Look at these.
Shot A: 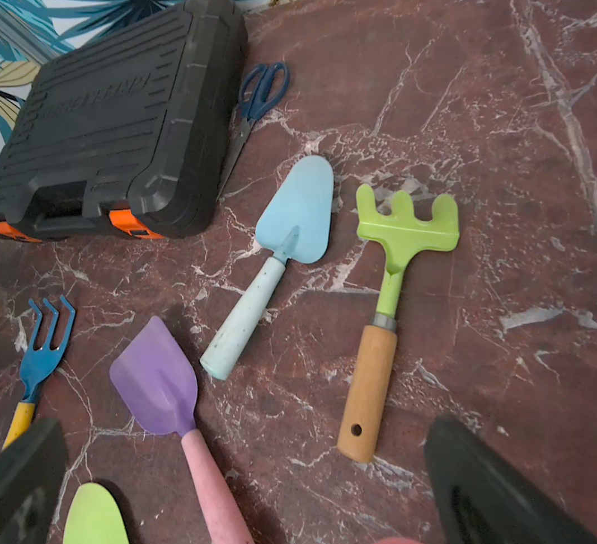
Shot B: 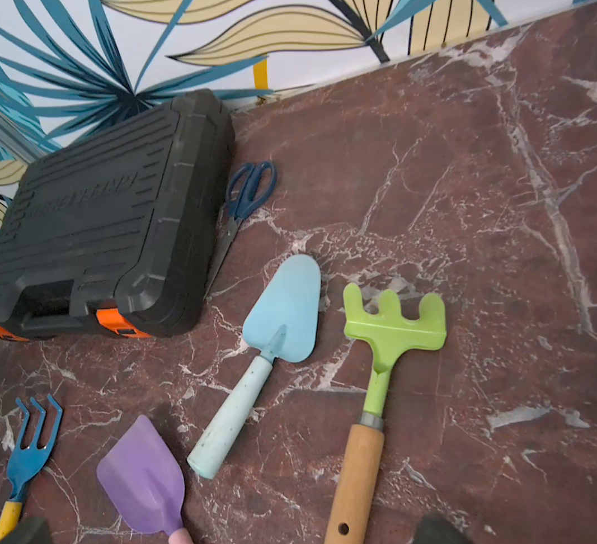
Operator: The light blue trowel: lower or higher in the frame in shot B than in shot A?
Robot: lower
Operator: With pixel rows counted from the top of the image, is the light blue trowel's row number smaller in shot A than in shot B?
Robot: yes
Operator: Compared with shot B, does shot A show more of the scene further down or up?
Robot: down
